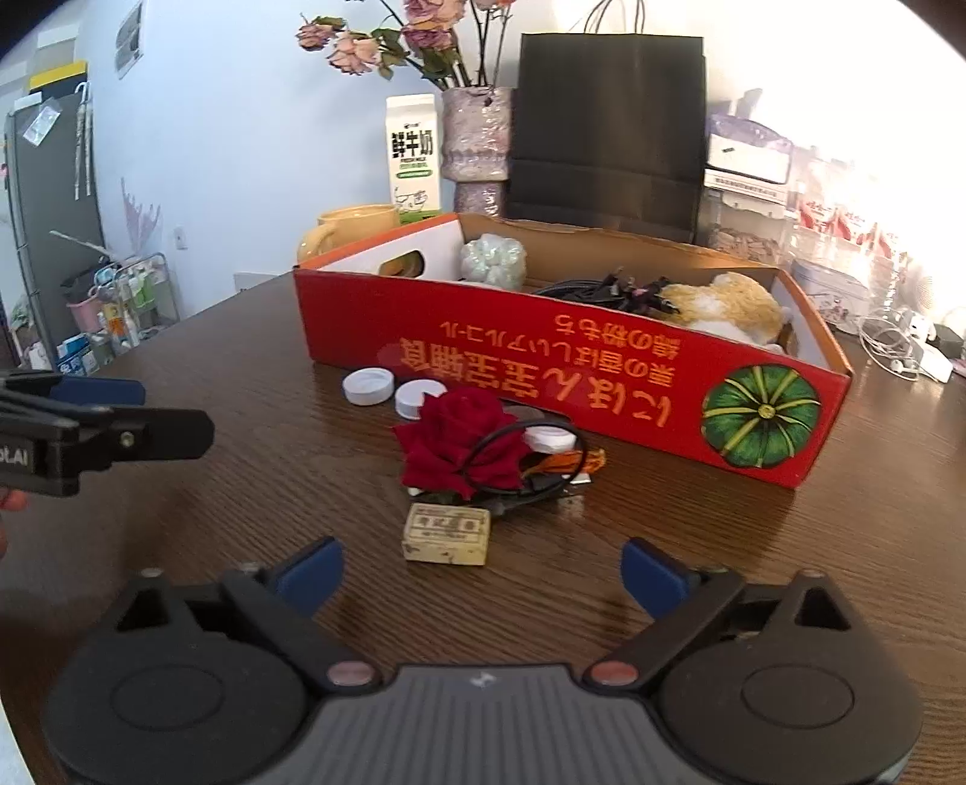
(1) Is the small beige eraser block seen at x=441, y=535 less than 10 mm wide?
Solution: no
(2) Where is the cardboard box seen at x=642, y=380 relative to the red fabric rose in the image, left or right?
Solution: right
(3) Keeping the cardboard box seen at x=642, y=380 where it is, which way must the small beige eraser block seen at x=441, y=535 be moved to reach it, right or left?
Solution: right
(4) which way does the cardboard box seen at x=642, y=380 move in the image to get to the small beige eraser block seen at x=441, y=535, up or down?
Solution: down
